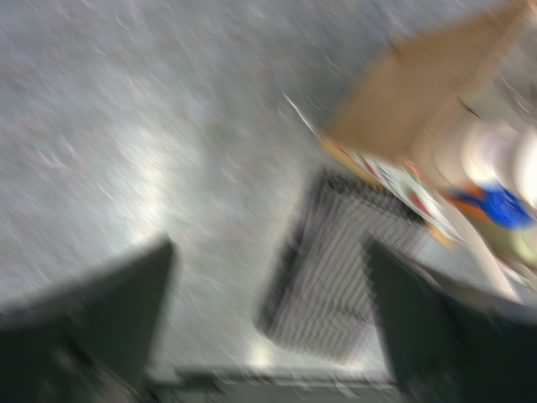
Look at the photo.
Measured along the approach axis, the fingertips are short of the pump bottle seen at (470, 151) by 7.2 centimeters.
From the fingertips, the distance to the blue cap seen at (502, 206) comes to 20.9 centimeters.
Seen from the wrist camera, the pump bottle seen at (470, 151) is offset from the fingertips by 12.6 centimeters to the right.
